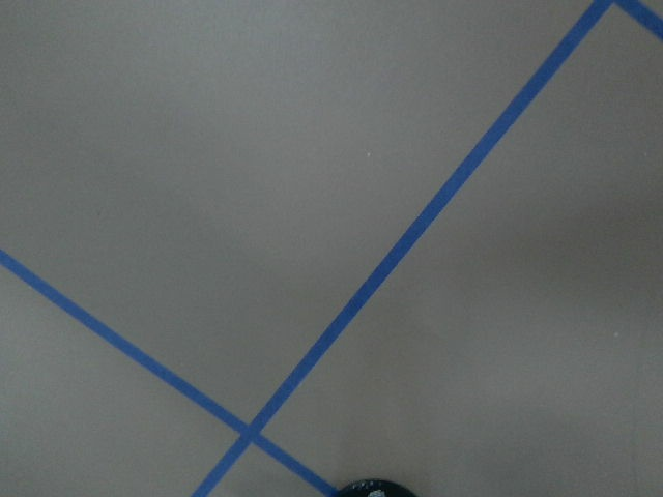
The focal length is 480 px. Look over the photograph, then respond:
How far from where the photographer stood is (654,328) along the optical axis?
32.4 cm

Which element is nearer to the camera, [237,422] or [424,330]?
[424,330]

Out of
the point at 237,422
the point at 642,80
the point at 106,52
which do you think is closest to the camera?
the point at 642,80

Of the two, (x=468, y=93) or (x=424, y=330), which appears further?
(x=424, y=330)

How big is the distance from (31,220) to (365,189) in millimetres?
246

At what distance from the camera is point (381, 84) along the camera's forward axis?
31.5cm

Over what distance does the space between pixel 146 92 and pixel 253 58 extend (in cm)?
7.8

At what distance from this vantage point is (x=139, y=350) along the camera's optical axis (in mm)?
360

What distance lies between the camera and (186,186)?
337 millimetres

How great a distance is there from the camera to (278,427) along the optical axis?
1.180 ft

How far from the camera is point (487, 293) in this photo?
1.083 ft

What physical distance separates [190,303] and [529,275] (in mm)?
241

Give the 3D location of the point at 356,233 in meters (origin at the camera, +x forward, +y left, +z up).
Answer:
(0.330, -0.017, 0.009)

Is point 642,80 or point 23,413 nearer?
point 642,80

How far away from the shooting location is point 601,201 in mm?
315

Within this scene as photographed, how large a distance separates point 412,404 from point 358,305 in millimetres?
83

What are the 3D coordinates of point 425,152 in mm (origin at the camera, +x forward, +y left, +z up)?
(319, -62, 63)

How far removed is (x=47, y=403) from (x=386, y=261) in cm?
28.8

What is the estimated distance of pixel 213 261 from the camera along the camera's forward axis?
13.53 inches

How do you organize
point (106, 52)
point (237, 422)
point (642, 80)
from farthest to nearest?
point (237, 422) → point (106, 52) → point (642, 80)

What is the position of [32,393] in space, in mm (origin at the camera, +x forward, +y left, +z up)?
(373, 234, -115)

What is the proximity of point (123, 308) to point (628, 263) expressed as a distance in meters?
0.357

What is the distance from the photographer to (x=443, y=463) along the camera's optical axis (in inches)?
13.86
